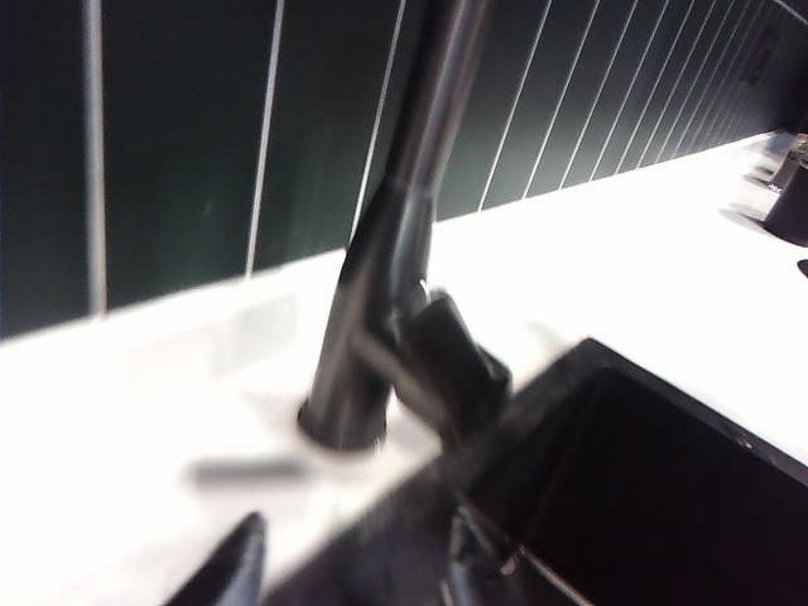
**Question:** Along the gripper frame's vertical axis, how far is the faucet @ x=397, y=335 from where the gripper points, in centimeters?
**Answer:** down by 5.1 cm

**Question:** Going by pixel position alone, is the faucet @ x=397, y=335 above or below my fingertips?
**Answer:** above

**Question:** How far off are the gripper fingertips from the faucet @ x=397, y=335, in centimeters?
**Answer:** ~15.2 cm

